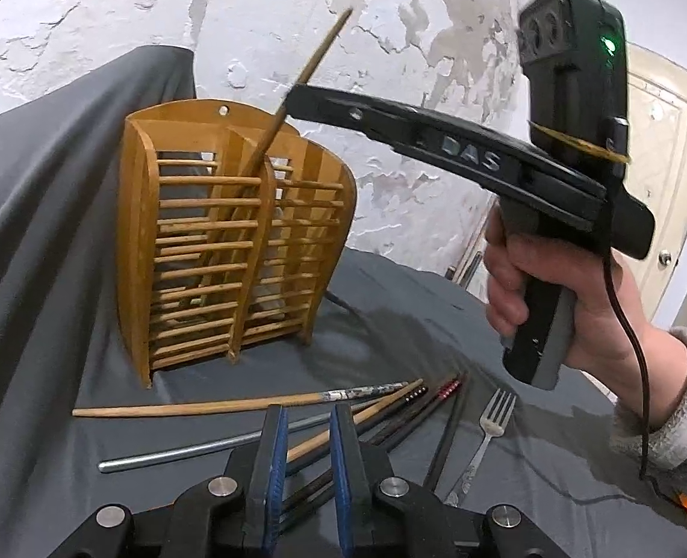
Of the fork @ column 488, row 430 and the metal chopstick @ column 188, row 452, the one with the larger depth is the fork.
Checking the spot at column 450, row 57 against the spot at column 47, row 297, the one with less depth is the spot at column 47, row 297.
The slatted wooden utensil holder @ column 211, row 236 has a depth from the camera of 19.2 cm.
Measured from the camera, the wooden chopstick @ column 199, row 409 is 19.7 cm away.
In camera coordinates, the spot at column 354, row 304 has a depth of 36.6 cm.
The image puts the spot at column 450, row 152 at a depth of 11.5 cm.
